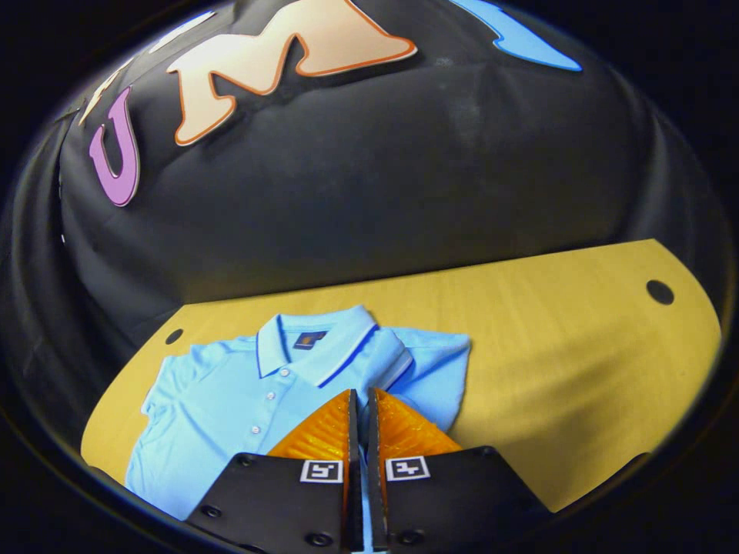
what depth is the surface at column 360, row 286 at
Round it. 39 cm or so.
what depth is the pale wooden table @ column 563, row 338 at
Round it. 19 cm or so.
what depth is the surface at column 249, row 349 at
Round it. 31 cm or so.
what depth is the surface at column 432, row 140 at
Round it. 24 cm or so.
